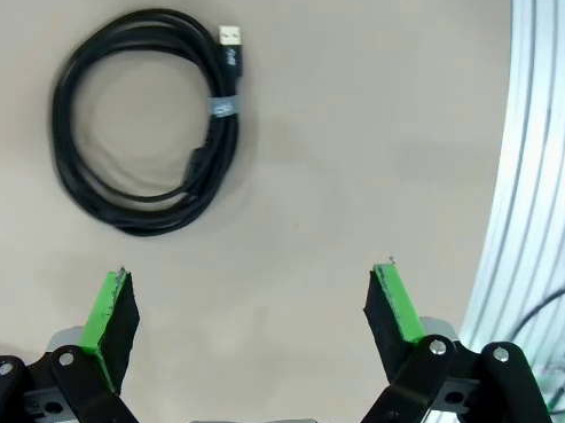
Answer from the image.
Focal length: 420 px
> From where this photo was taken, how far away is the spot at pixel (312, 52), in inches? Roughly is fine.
10
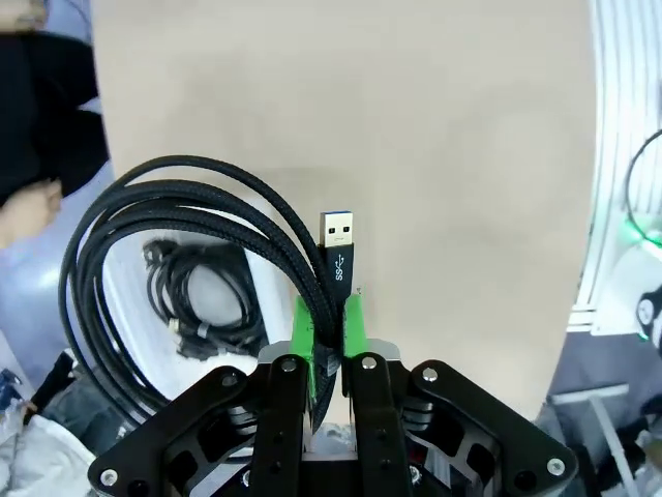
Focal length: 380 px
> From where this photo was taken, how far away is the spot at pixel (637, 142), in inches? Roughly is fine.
17
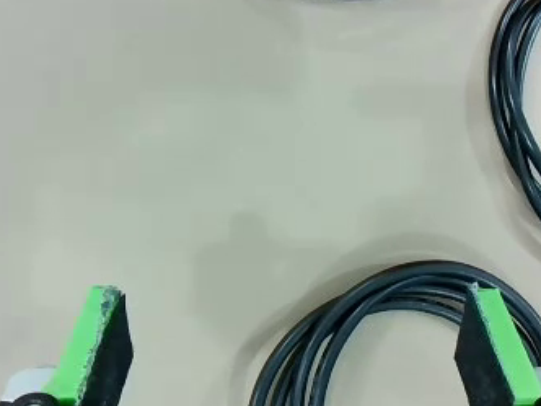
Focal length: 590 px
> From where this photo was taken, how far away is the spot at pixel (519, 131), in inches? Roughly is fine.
10
